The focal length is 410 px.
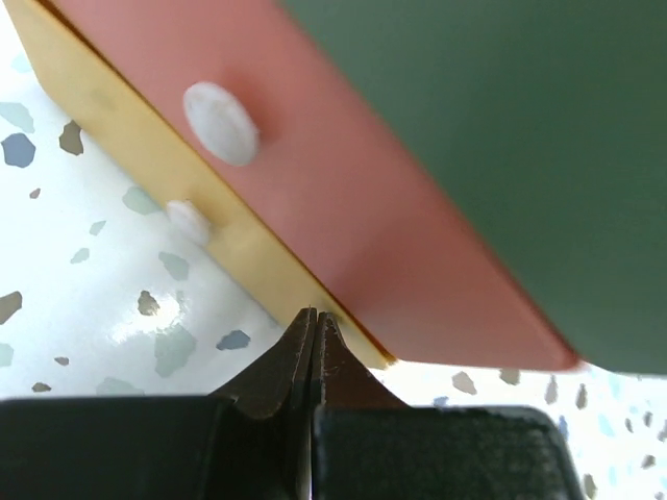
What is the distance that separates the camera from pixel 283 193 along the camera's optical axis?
0.377ft

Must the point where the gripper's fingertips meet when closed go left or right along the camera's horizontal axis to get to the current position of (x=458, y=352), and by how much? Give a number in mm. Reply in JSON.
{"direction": "right", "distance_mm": 41}

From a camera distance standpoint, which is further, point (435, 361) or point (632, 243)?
point (435, 361)

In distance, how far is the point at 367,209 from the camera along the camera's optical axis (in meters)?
0.095

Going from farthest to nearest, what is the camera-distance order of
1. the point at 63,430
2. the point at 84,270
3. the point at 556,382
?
the point at 556,382 > the point at 84,270 > the point at 63,430

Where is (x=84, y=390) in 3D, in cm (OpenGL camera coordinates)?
(-10.6, -5.7, -16.7)

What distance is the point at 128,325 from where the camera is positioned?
7.06 inches

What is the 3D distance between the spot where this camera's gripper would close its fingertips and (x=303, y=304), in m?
0.020

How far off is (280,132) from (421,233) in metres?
0.040

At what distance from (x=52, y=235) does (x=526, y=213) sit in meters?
0.189

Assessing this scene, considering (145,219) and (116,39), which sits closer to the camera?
(116,39)

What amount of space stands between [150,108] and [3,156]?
9.3 centimetres

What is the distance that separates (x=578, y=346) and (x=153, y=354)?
167 mm

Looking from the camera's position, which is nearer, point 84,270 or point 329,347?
point 329,347

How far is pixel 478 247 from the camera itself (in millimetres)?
80

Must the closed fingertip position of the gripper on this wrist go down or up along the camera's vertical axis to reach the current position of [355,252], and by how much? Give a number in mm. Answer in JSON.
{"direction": "up", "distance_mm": 25}

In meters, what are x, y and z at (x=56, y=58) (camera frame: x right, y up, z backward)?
(-0.104, 0.071, -0.147)

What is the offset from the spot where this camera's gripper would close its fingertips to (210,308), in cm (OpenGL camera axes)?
(-5.5, -0.2, -4.7)

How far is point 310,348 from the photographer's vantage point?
0.107m

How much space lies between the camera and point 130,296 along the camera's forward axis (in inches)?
7.17

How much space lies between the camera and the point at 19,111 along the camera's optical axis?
179mm

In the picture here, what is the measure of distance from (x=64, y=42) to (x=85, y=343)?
11.6cm

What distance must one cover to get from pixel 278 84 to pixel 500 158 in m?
0.048

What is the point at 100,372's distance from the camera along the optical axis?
0.171m

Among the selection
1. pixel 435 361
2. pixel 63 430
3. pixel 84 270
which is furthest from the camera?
pixel 84 270

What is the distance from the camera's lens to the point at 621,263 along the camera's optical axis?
6.1 cm

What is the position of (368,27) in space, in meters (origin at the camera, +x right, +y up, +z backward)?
(0.004, 0.035, -0.062)
